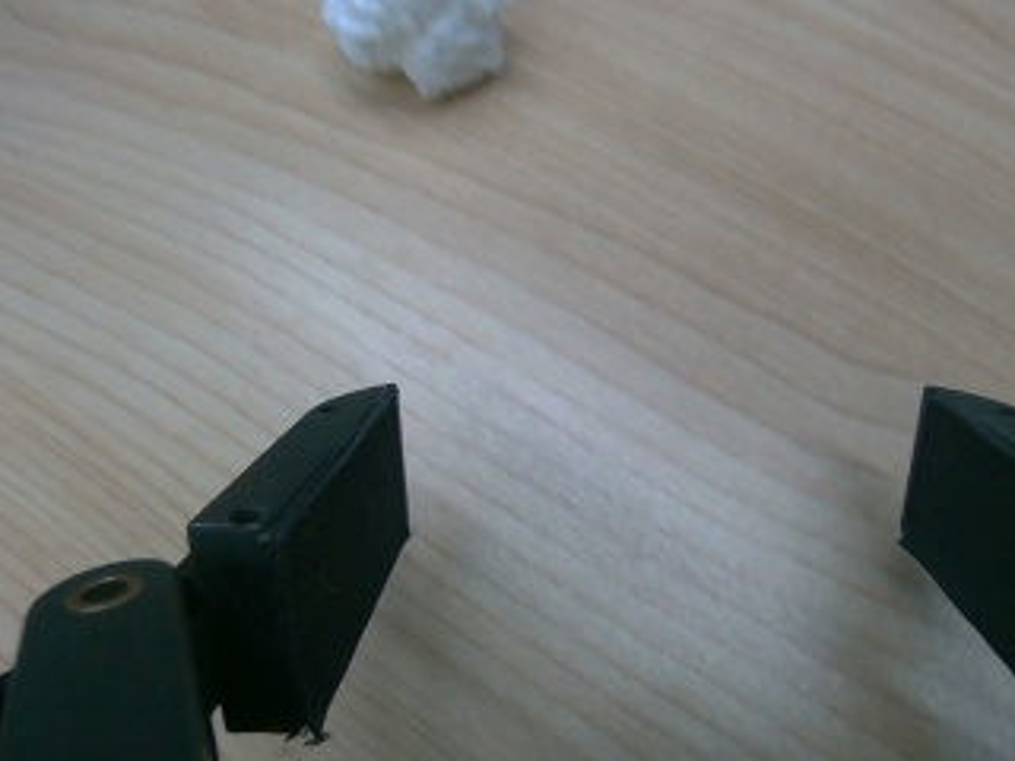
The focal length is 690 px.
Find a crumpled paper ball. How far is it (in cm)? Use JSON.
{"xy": [413, 42], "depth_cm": 13.6}
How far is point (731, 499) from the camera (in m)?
0.116
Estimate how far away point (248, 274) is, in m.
0.134
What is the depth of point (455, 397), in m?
0.124
